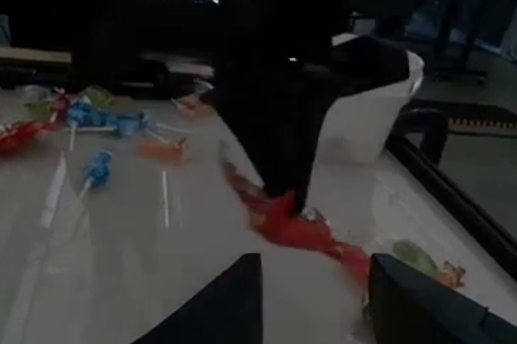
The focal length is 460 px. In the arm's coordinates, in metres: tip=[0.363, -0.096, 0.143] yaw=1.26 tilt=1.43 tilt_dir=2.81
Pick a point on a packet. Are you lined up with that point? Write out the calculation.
Packet: pixel (291, 223)
Going straight down, the gripper lands: below the picture
Error right in the picture ~ 0.007 m
Error up in the picture ~ 0.121 m
Picture right, in the arm's axes = (cos(yaw), sin(yaw)) = (cos(1.26), sin(1.26)) = (0.306, 0.952)
Picture up, in the arm's axes = (-sin(yaw), cos(yaw)) = (-0.952, 0.306)
Move = error right * picture right + error up * picture up = 0.007 * (0.306, 0.952) + 0.121 * (-0.952, 0.306) = (-0.113, 0.044) m
New position = tip + move = (0.363, -0.096) + (-0.113, 0.044) = (0.250, -0.052) m
Distance to move = sqrt((-0.113)**2 + 0.044**2) = 0.121 m
Lined up (within 0.02 m)? 0.121 >= 0.02, so no
